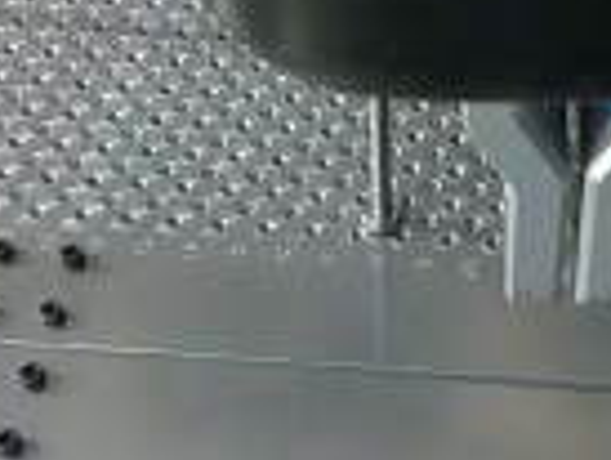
[INFO] camera range to the spot at pixel <202, 381> (centimetres): 54.6
[INFO] estimated depth of the spot at pixel <519, 355> (centimetres): 54.3
[INFO] the spot at pixel <104, 426> camera range (centimetres): 53.5
[INFO] the spot at pixel <327, 109> z-depth (centimetres): 64.0
[INFO] the spot at pixel <42, 341> observed depth (centimetres): 56.3
[INFO] the spot at pixel <78, 42> camera distance (centimetres): 67.8
[INFO] camera range to the spot at pixel <109, 122> (centimetres): 64.2
